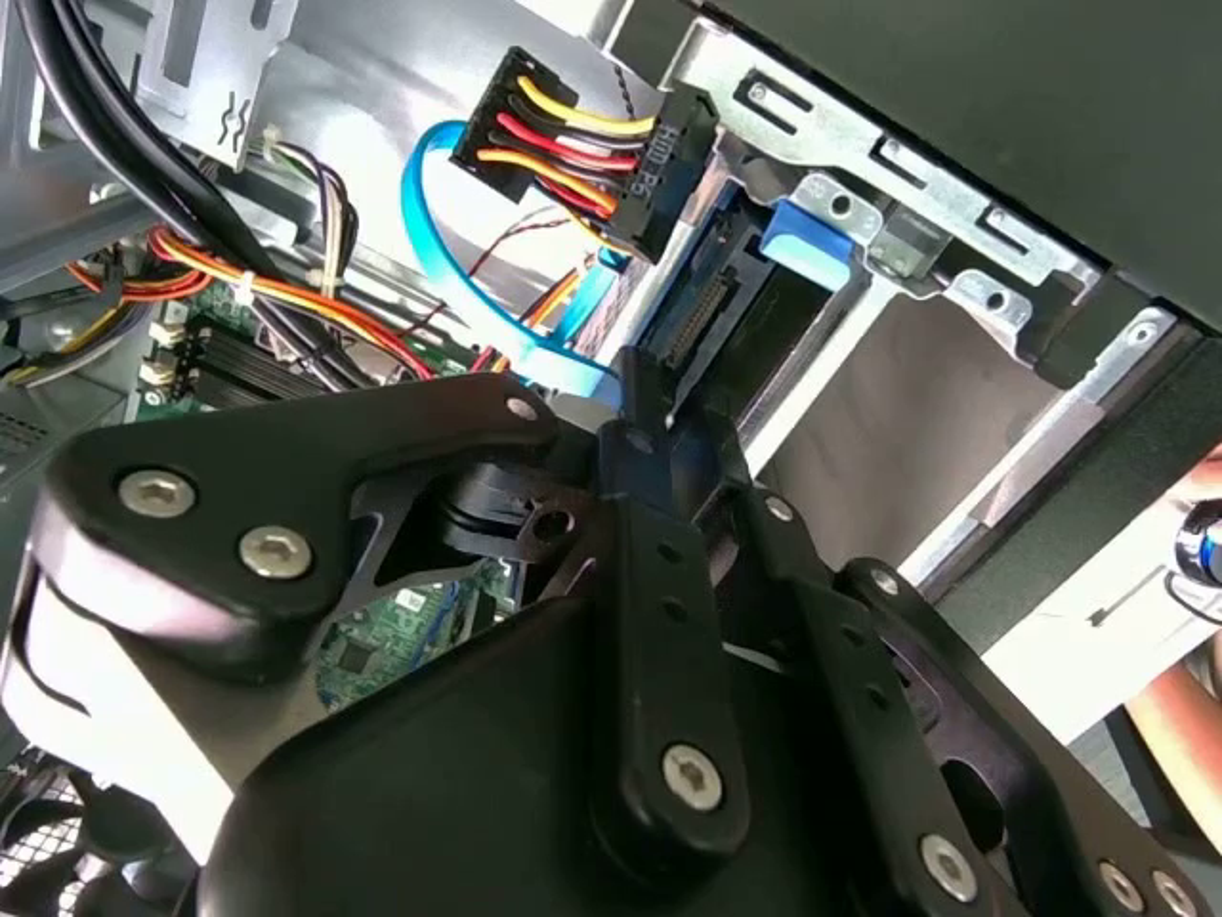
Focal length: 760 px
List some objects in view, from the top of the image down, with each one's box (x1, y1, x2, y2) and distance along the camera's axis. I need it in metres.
- black cable bundle: [15, 0, 372, 392], 0.157 m
- black power connector: [451, 46, 579, 203], 0.143 m
- black power connector: [605, 84, 718, 262], 0.120 m
- orange wire: [149, 227, 432, 378], 0.213 m
- orange wire: [65, 264, 212, 304], 0.268 m
- green circuit board: [185, 283, 260, 340], 0.302 m
- black cable bundle: [21, 304, 145, 388], 0.303 m
- green circuit board: [409, 340, 468, 376], 0.323 m
- green circuit board: [136, 397, 199, 422], 0.330 m
- green circuit board: [315, 585, 453, 711], 0.395 m

